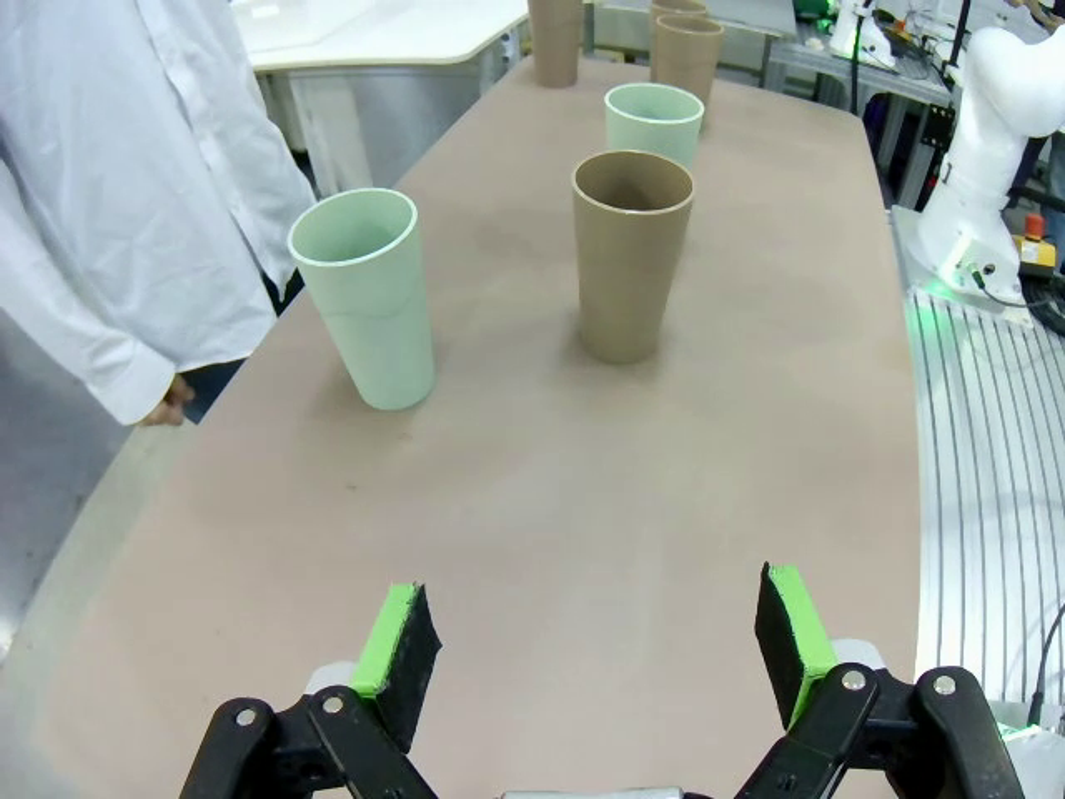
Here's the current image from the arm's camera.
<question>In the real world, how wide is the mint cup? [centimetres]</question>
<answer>7.5 cm.</answer>
